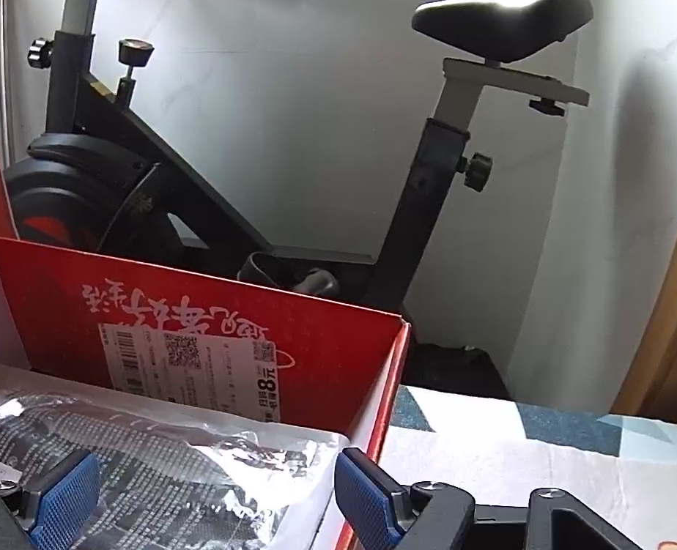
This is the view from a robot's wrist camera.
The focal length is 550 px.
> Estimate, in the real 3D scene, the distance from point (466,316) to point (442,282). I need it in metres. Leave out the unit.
0.097
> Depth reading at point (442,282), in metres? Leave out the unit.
1.144
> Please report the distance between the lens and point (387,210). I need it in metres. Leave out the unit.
1.081
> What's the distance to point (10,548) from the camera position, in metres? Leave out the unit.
0.064
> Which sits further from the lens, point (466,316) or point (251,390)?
point (466,316)
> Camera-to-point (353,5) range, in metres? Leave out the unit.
0.917
